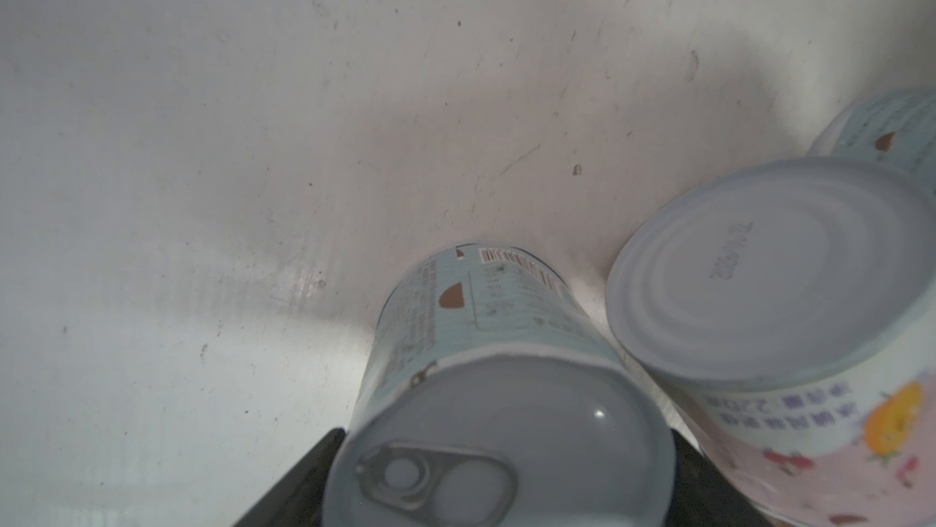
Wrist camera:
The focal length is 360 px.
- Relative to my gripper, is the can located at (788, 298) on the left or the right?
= right
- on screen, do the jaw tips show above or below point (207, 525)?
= above
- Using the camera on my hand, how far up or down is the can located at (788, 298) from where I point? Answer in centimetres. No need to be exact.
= 4 up
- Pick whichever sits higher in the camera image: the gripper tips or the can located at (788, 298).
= the can located at (788, 298)
